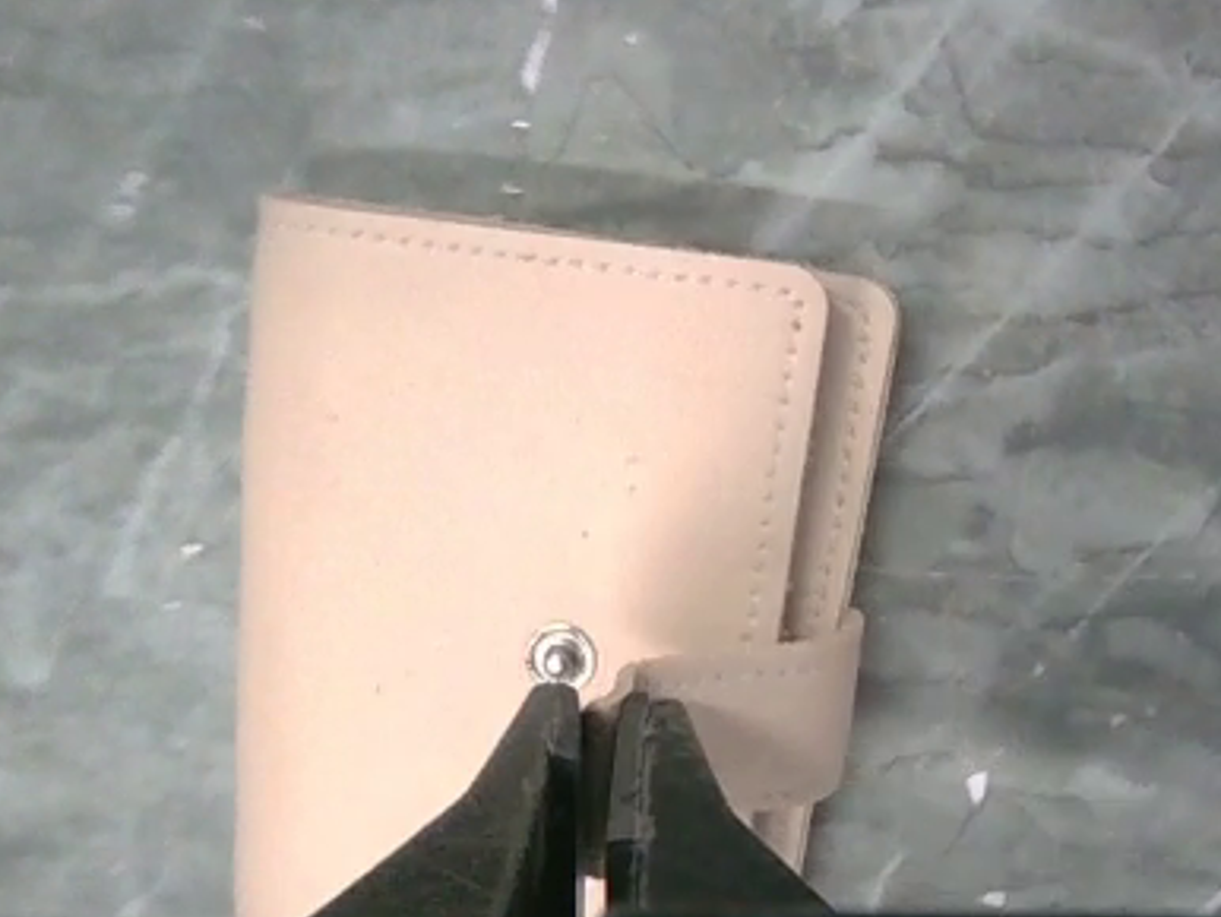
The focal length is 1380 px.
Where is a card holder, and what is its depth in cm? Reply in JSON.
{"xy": [564, 415], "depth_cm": 17.5}
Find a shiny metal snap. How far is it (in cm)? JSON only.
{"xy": [558, 646], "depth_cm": 18.3}
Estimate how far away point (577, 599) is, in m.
0.181
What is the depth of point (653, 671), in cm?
16.9
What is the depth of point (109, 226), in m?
0.184
